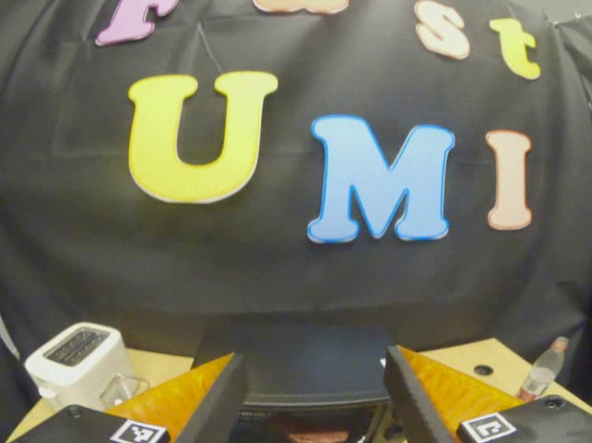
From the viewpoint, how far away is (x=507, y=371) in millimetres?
544

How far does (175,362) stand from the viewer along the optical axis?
68.1 centimetres

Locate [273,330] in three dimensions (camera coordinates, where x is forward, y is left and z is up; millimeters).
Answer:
(553, 45, -239)

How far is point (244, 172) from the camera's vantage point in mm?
648

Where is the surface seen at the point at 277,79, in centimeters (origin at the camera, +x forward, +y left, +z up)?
(64.1, 4.5, 37.4)

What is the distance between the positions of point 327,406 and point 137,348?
618mm

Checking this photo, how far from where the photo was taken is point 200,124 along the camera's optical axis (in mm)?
641

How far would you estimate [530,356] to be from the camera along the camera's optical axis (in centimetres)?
70.8

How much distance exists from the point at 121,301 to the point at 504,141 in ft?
3.739

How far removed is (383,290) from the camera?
0.717 metres

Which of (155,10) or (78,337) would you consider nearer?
(78,337)

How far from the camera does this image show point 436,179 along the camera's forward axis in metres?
0.697

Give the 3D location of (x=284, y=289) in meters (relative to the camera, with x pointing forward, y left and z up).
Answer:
(0.700, 0.027, -0.182)

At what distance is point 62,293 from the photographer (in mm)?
652

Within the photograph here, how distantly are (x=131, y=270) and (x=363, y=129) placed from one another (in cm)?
67.4

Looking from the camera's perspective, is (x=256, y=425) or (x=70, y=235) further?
(x=70, y=235)

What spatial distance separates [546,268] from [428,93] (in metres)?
0.723

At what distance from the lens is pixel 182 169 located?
0.638 m

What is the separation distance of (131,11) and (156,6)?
0.080 m

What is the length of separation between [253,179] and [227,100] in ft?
0.718
